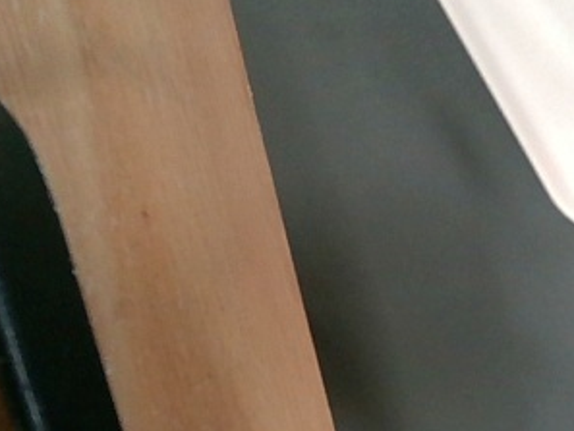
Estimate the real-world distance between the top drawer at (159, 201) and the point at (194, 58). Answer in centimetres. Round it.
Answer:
4 cm.
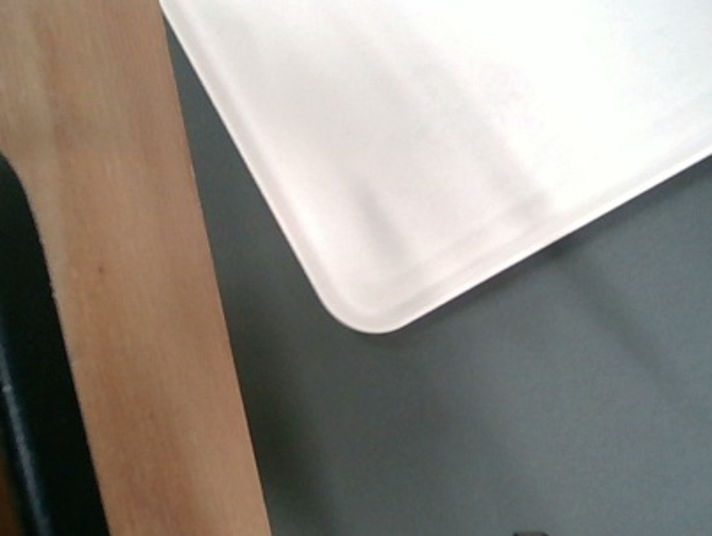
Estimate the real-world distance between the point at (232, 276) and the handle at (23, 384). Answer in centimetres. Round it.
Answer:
29 cm.
